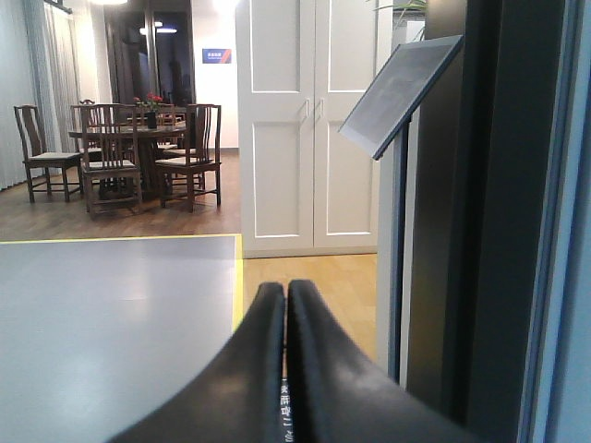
| the surface at (x=309, y=249) depth (from camera) | 265 centimeters |
| the surface at (x=333, y=101) camera depth | 249 centimeters |
| the surface at (x=42, y=362) depth | 183 centimeters |
| the surface at (x=247, y=167) distance from the surface at (x=125, y=292) | 93 centimeters |
| estimated depth of the surface at (x=125, y=292) | 244 centimeters |
